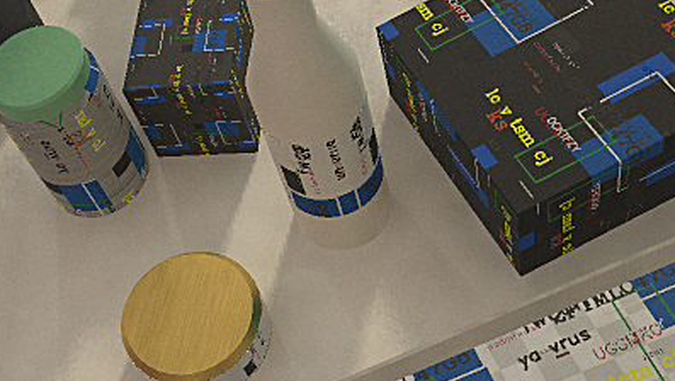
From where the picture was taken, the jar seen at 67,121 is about 623 mm away.
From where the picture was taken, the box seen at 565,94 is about 618 mm away.
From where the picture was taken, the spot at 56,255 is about 701 mm away.
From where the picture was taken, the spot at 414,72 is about 643 mm away.
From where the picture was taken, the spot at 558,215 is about 604 mm away.
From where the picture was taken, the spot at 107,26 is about 804 mm away.
